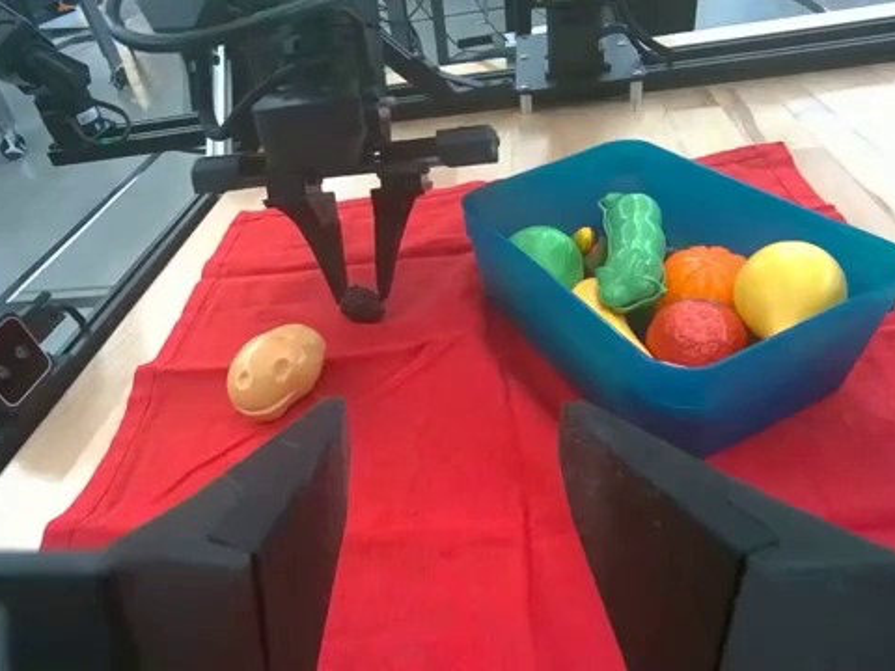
If a robot asked for the item further left, in the camera's view, chose wrongly, which did it take, the tan potato or the yellow lemon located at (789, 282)?
(a) the yellow lemon (b) the tan potato
-> (a)
To slide the tan potato toward the centre of the photo, which side of it should I push, left or right?
(a) right (b) left
-> (b)
Drag the blue tupperware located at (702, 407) horizontally toward the nearest side edge of the frame. Which of its sides is at the back, left or right?
(a) left (b) right
-> (a)
To back away from the yellow lemon, should the gripper move toward the right or left side of the image?
(a) left (b) right
-> (a)
Was the camera aimed too far left to have the blue tupperware centred?
(a) no (b) yes
-> (b)
